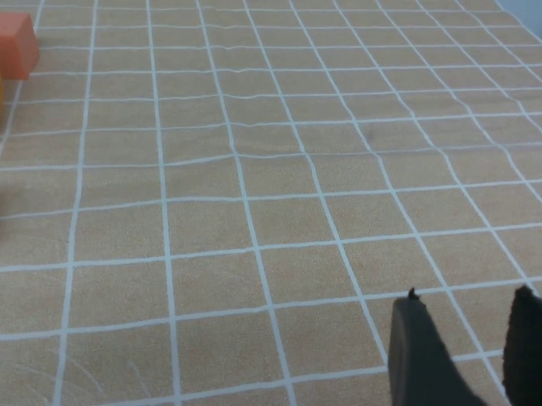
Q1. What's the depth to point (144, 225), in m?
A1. Roughly 0.29 m

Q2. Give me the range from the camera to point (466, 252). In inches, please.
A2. Roughly 12 in

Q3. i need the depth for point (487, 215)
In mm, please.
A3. Roughly 321 mm

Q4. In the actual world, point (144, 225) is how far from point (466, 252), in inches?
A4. Roughly 7 in

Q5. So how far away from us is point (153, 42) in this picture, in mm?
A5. Roughly 448 mm

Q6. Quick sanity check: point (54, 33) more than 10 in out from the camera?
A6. Yep

